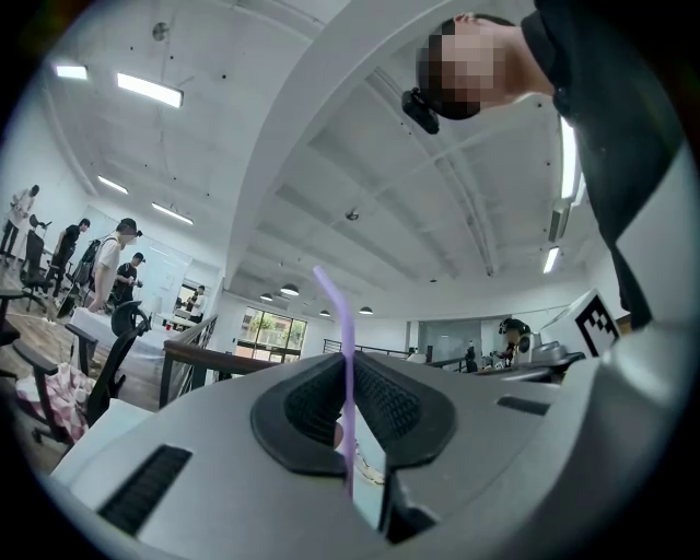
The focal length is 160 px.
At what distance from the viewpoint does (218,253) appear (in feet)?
13.73

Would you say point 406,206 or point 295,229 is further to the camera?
point 295,229

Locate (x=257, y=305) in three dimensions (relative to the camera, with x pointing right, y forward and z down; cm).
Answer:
(-384.6, 644.4, 133.6)

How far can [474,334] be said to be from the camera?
14.868 ft

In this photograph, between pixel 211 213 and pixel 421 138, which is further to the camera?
pixel 211 213

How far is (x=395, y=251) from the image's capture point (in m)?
4.47

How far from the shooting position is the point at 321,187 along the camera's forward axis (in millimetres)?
2875

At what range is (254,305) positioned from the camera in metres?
6.38

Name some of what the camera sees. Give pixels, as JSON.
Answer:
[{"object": "purple straw", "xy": [348, 330]}]

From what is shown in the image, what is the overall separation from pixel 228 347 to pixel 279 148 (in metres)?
7.45

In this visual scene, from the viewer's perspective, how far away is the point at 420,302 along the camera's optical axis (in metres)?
5.77

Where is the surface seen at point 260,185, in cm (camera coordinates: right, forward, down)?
(-68.7, 112.1, -70.2)

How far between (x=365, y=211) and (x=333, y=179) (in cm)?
94.5

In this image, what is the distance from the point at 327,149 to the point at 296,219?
201.6cm

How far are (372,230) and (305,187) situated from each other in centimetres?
177.9

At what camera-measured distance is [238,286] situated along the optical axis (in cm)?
612.3

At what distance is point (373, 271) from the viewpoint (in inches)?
229.29

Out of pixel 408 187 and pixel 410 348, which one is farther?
pixel 410 348
